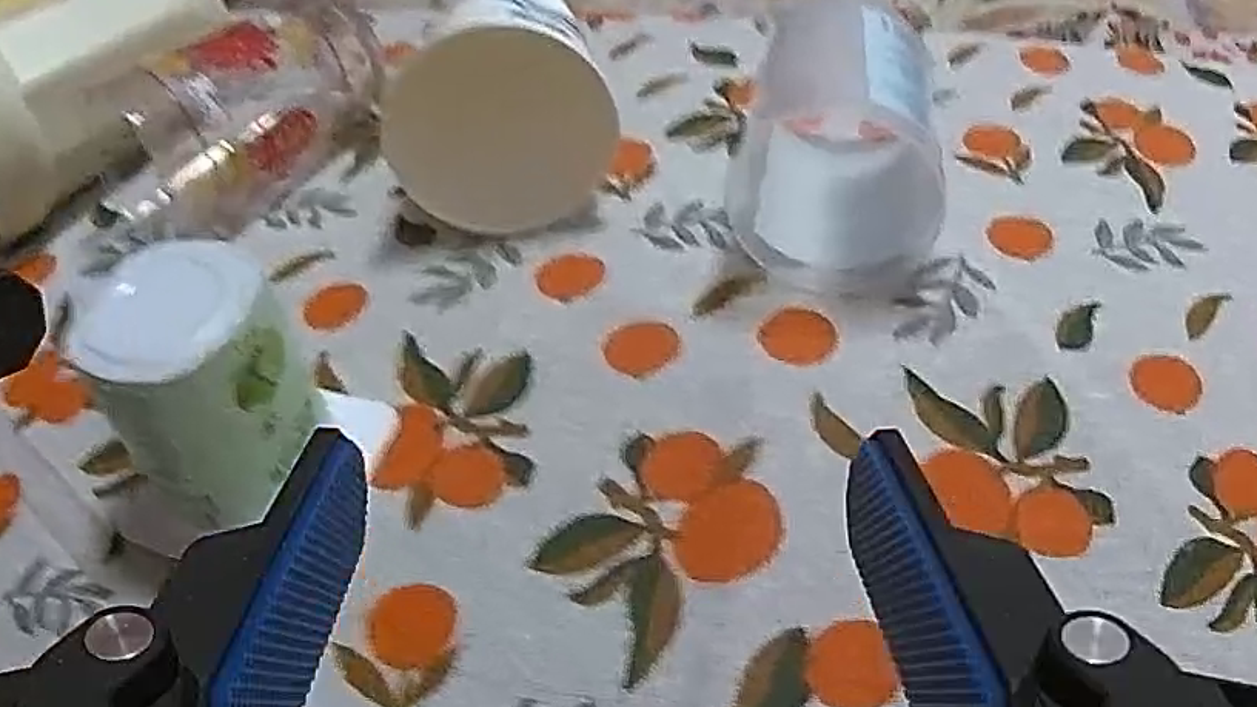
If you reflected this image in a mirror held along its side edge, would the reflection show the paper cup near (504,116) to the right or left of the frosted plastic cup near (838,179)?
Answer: right
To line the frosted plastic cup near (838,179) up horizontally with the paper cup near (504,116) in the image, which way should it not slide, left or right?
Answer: right
